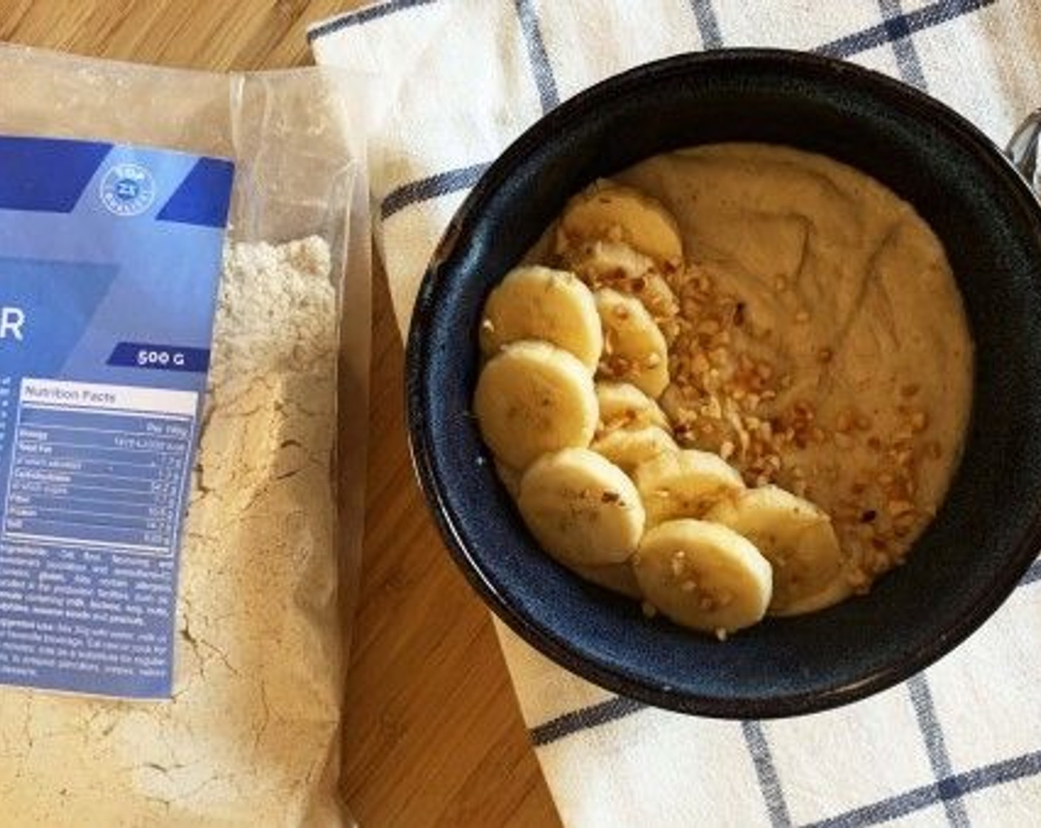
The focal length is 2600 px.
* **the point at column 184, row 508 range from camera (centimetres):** 62.8
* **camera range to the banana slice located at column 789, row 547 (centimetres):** 60.3
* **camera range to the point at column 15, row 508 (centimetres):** 63.0
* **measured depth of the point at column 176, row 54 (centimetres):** 65.5
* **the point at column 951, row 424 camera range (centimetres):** 61.4
